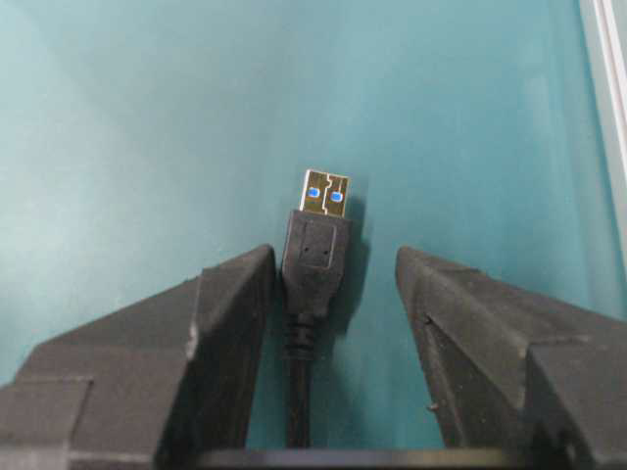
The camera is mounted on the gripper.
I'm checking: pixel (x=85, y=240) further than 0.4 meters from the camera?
Nope.
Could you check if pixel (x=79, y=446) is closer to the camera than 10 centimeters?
Yep.
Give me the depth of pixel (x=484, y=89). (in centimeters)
16.5
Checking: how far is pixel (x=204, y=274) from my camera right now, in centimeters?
12.8
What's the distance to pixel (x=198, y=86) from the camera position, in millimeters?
170
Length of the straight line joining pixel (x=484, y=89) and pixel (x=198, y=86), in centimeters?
7.5
